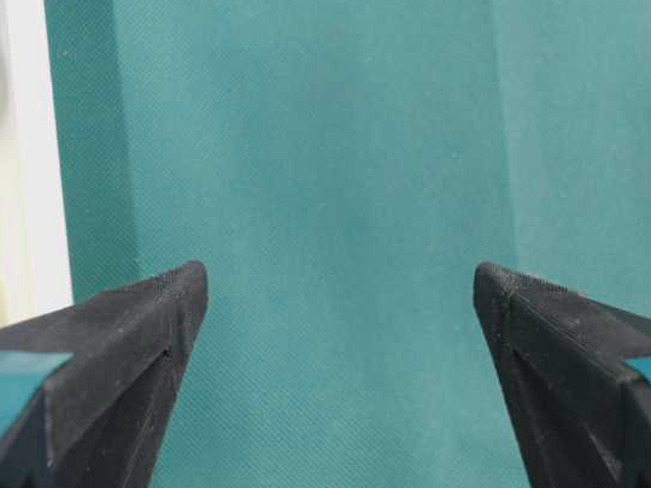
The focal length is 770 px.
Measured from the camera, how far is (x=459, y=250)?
0.253m

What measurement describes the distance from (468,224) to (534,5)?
0.079 meters

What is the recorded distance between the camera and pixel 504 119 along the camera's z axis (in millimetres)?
258

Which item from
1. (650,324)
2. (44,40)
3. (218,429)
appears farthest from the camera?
(218,429)

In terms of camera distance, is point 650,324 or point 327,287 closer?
point 650,324

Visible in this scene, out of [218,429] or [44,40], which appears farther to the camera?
[218,429]

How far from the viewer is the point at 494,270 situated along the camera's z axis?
0.151 metres

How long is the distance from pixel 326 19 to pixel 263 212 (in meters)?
0.069

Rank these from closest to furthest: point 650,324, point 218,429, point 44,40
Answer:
1. point 650,324
2. point 44,40
3. point 218,429

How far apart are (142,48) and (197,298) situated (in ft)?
0.423

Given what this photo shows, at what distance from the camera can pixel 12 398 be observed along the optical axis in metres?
0.093

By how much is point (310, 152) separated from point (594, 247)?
99 mm

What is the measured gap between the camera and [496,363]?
0.150 meters

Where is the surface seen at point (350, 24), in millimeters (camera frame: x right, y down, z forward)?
(8, -74, 260)

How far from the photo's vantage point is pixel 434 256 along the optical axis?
0.828ft

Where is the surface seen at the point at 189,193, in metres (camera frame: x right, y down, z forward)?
(-0.045, -0.017, 0.253)

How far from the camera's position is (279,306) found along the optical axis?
25.0cm

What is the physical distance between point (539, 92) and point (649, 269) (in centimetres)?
6.9

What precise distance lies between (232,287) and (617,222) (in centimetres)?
12.9

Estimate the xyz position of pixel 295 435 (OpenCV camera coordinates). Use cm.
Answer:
(-0.9, 6.1, 24.5)

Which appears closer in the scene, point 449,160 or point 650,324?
point 650,324

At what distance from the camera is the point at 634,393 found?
90 mm

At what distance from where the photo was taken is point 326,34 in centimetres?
26.0
